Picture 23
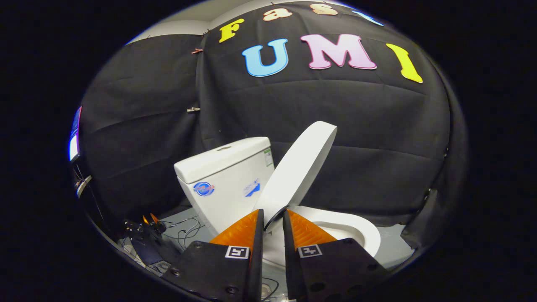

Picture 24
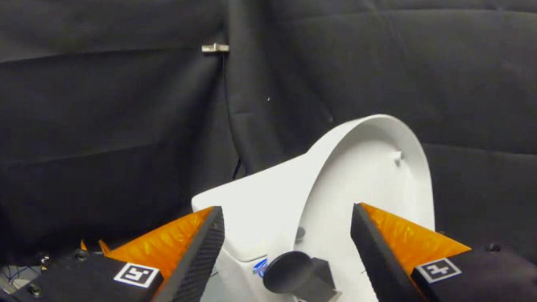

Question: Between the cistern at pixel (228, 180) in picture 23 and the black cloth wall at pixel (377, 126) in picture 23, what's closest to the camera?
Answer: The cistern is in front.

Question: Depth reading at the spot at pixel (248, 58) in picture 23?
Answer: 0.603 metres from the camera.

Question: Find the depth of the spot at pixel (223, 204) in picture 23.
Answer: Roughly 0.312 metres from the viewpoint.

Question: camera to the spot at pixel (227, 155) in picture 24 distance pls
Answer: The depth is 0.945 metres.

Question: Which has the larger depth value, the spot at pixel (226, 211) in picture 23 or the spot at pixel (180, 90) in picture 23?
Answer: The spot at pixel (180, 90) in picture 23 sits farther back.

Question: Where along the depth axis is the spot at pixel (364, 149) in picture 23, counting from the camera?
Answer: 0.511 metres or so.

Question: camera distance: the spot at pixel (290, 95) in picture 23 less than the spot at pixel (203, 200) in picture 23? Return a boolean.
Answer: false

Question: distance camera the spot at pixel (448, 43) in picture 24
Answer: That's 0.418 metres.

